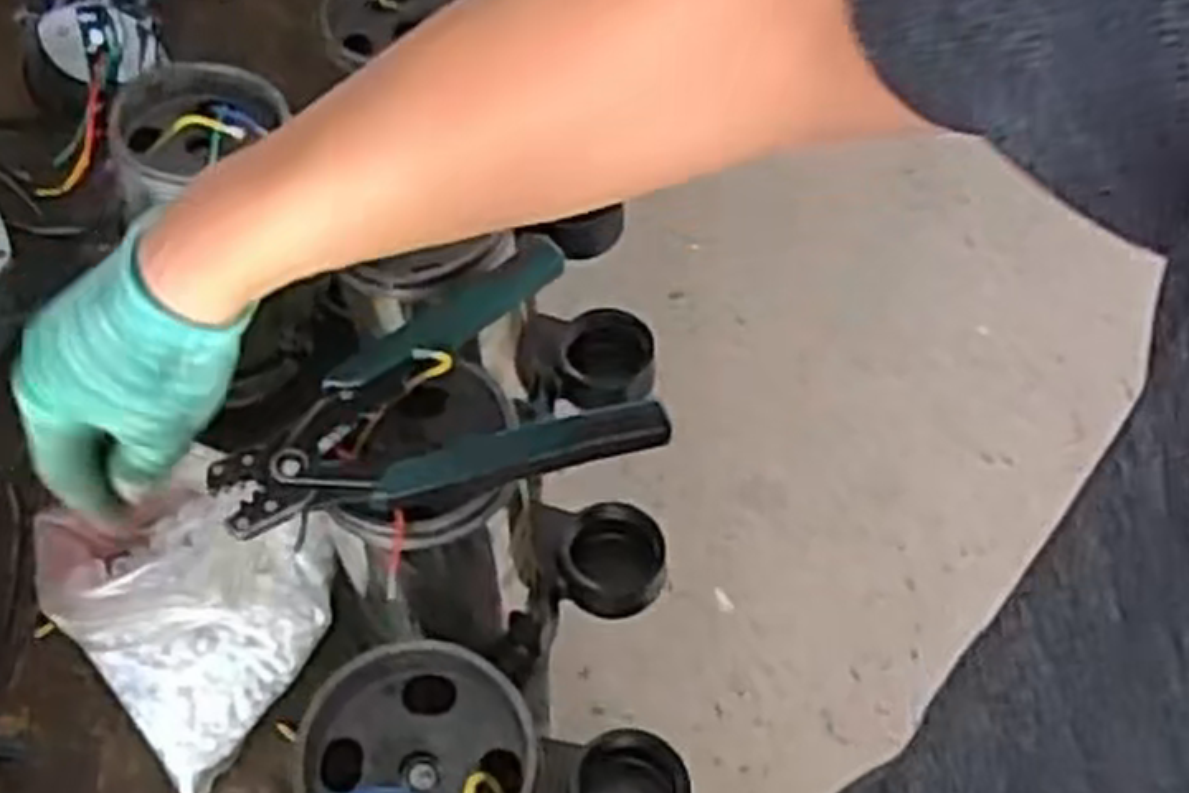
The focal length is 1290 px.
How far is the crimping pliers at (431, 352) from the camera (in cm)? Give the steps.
Opposite edges: (214, 473), (650, 339)
True size parallel to the image plane ≈ 18.9 cm
Size in pixels = √((650 - 214)² + (473 - 339)²) = 456 px
Depth = focal length · true size / size in pixels = 1290 · 18.9 / 456 = 53.5 cm
